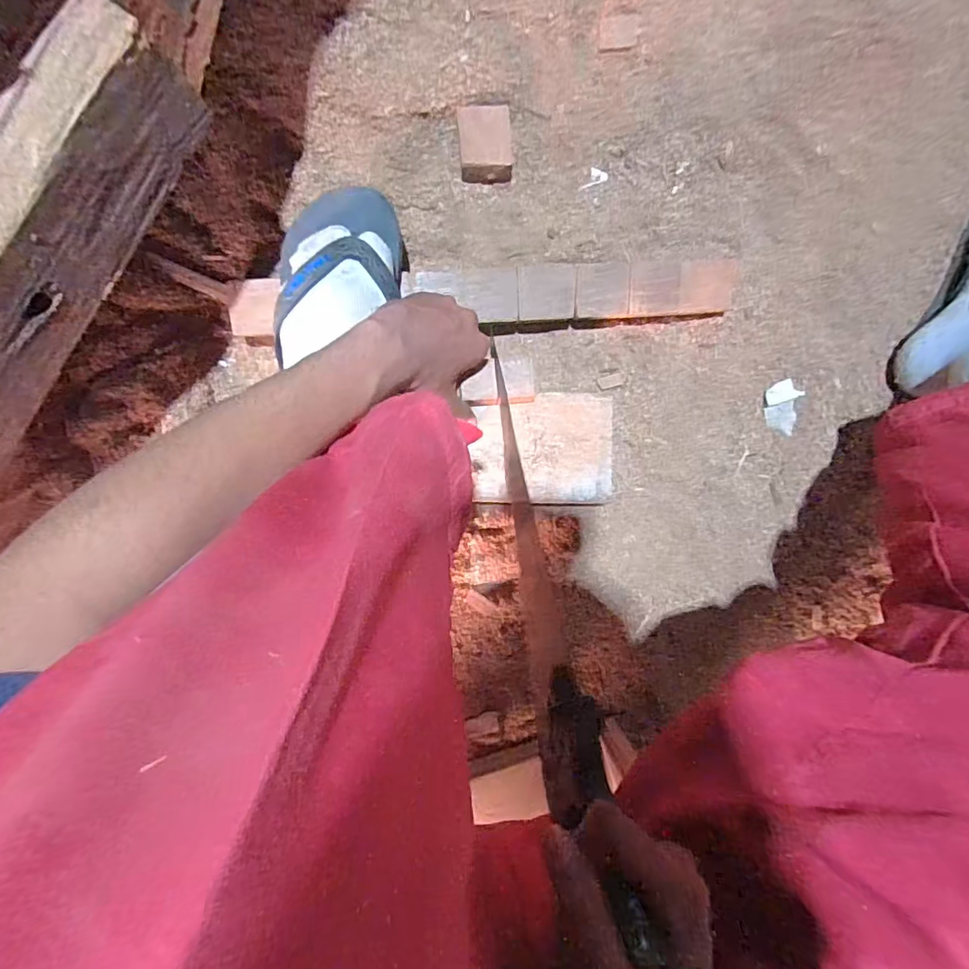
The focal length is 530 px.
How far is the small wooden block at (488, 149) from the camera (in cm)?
51.7
